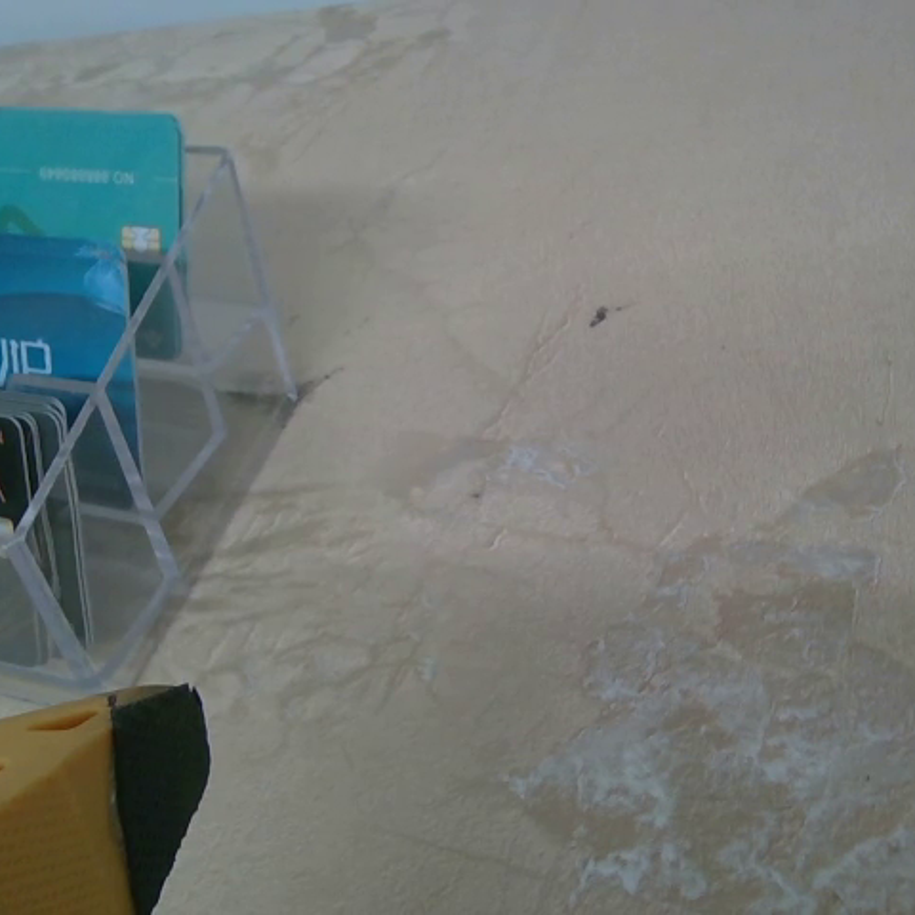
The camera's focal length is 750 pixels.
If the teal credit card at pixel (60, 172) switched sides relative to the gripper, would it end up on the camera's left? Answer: no
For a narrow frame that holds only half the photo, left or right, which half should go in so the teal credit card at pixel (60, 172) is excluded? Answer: right
